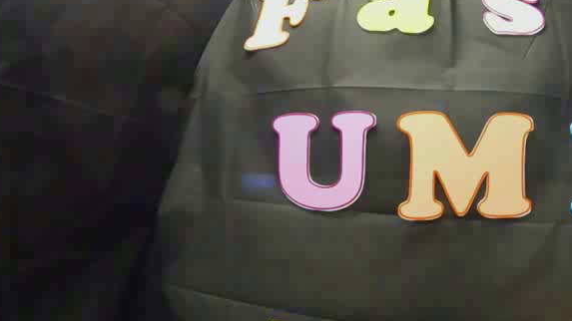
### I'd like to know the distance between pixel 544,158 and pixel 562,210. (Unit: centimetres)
15.8cm.

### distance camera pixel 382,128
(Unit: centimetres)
76.1cm.

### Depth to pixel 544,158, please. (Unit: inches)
22.4in.

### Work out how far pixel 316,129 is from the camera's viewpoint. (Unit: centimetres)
84.2cm.

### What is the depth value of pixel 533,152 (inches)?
23.0in.

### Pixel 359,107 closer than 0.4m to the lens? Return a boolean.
False

